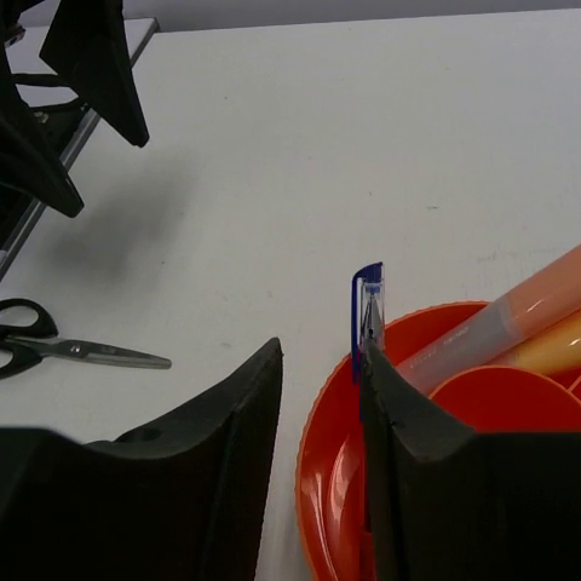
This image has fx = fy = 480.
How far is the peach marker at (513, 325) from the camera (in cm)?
19.2
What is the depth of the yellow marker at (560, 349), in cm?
18.8
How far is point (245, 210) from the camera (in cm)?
39.9
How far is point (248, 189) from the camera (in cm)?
41.3
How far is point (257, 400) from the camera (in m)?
0.10
